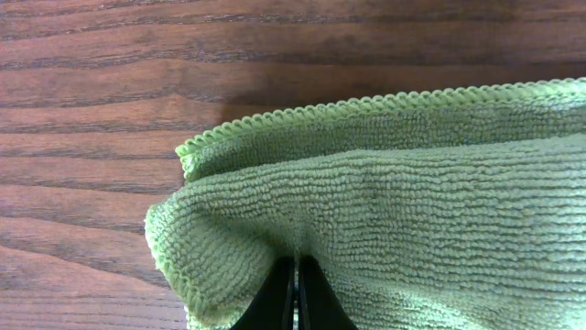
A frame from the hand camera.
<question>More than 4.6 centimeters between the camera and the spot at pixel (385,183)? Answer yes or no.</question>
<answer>Yes.</answer>
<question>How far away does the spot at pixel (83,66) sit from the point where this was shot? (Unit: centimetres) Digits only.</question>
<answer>10</answer>
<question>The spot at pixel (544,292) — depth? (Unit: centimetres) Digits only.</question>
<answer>7</answer>
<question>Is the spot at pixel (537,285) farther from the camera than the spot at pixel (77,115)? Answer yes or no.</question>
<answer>No.</answer>
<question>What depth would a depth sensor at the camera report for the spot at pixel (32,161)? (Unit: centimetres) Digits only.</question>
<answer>11</answer>
